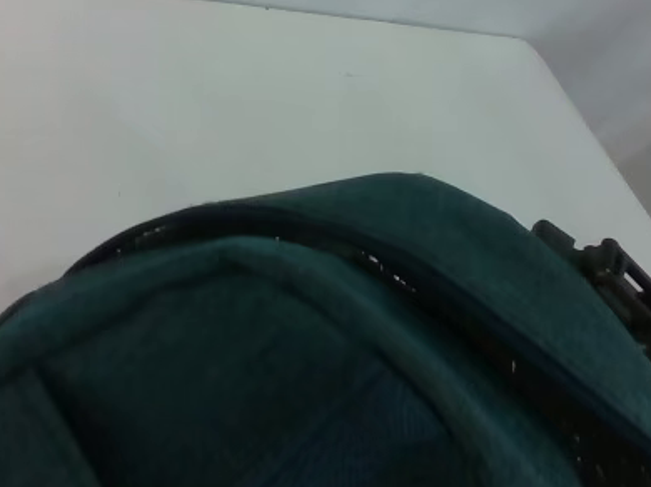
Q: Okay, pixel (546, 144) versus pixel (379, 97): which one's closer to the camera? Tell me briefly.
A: Pixel (379, 97), I think.
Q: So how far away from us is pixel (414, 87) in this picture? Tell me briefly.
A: Roughly 67 centimetres from the viewpoint.
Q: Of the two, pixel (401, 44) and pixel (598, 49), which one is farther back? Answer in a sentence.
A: Pixel (598, 49) sits farther back.
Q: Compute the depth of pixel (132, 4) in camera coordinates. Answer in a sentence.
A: I'd say 50 centimetres.
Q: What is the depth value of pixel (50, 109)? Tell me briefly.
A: Maybe 42 centimetres.
